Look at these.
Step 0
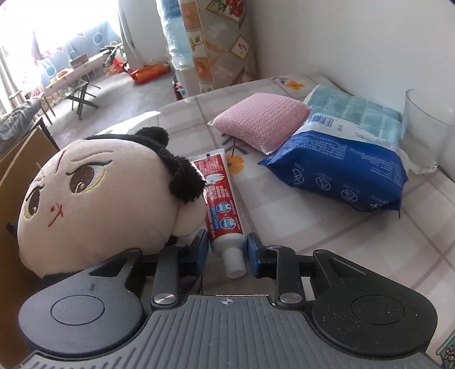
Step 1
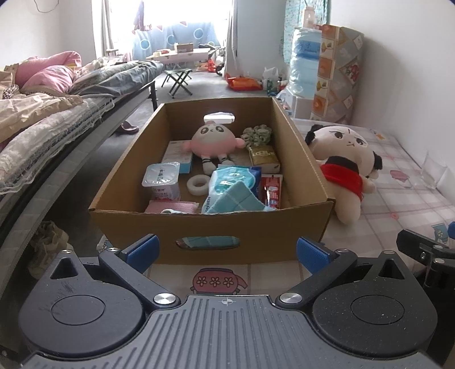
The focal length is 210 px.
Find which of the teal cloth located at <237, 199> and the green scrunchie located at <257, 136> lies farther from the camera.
green scrunchie
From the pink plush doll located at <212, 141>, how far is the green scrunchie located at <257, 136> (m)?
0.112
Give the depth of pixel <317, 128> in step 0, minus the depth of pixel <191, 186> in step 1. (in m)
-0.209
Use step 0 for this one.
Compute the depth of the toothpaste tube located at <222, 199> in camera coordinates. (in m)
0.151
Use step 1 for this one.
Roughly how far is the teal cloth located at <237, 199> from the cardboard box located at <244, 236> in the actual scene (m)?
0.070
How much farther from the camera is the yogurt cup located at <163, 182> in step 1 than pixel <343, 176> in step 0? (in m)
0.177
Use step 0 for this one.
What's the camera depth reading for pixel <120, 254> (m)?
0.090
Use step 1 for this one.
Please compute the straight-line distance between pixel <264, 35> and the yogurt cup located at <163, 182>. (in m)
2.474
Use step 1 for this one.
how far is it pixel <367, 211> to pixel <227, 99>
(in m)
0.394
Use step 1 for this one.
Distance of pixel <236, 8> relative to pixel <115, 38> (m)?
1.922
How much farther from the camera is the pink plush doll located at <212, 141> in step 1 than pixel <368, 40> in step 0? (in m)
0.214
